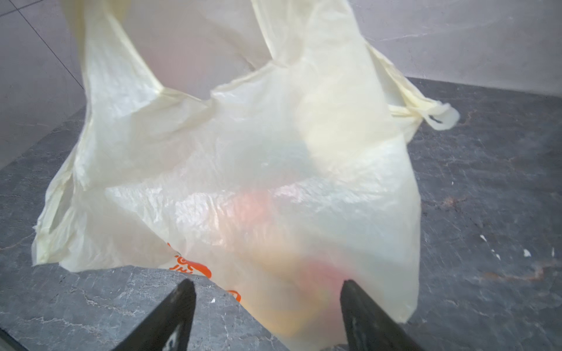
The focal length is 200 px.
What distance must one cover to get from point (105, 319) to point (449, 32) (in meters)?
0.800

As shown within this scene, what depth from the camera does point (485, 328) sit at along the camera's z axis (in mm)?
224

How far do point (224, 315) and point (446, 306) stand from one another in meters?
0.273

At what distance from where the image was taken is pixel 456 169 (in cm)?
34.3

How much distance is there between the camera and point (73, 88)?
565 millimetres

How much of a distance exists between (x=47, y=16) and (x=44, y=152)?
1.092 ft

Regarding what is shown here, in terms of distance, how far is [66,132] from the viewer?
472 millimetres

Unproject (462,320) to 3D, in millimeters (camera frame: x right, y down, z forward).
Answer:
(227, 158, 230)

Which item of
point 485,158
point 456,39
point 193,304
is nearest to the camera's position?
point 193,304

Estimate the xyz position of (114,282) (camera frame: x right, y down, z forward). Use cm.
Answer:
(-22.0, 14.3, 27.8)

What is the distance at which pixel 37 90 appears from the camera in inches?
19.65

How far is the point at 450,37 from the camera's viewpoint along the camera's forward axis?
446mm

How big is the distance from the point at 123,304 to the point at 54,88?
23.77 inches

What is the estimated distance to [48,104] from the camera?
1.721ft

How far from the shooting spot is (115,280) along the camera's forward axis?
0.280m

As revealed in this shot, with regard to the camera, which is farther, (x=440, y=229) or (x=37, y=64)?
(x=37, y=64)

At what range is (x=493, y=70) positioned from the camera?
45.9cm

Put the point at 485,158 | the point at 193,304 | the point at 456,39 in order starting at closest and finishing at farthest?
the point at 193,304 < the point at 485,158 < the point at 456,39

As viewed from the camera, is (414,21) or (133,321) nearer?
(133,321)

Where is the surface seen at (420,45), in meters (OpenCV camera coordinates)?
(0.366, -0.294, 0.473)

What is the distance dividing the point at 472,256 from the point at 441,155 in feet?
0.567

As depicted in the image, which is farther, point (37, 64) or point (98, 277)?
point (37, 64)

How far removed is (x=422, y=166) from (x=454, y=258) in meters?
0.148
